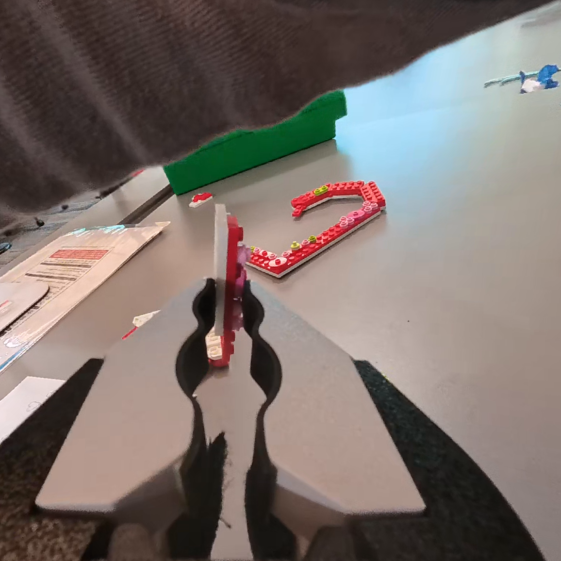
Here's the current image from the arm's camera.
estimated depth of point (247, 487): 18.4cm
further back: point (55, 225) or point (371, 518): Point (55, 225)
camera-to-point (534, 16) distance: 120.4cm
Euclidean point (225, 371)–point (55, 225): 401.3cm
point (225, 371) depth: 25.9cm
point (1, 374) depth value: 30.9cm
